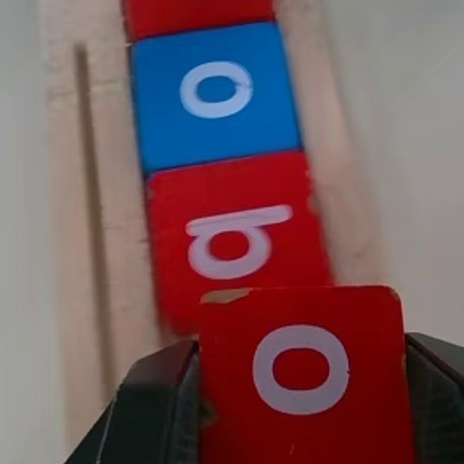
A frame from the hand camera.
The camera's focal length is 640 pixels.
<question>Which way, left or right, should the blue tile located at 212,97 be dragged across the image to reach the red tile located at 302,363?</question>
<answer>right</answer>
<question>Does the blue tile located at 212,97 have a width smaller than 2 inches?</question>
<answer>yes</answer>
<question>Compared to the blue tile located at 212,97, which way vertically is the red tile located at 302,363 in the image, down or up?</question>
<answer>down</answer>
